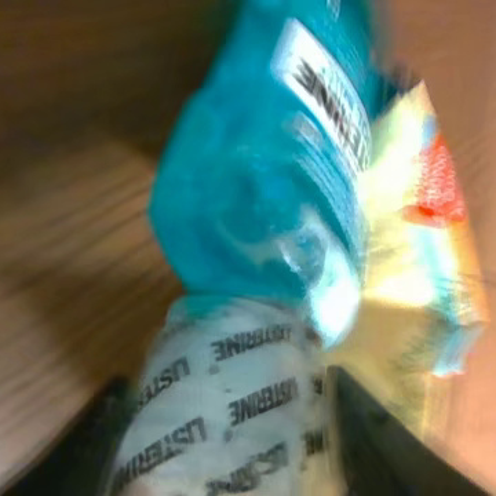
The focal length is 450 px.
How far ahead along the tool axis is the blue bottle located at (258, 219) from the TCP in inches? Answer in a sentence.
Only counting the approach direction, the blue bottle located at (258, 219) is forward of the fingertip plane by 1.3 in.
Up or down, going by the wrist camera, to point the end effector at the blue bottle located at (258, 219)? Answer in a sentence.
In the gripper's camera frame, the direction toward the blue bottle located at (258, 219) is up.
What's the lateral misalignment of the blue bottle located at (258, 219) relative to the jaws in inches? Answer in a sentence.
To be in line with the blue bottle located at (258, 219), the fingertips should slide 0.4 in to the right.
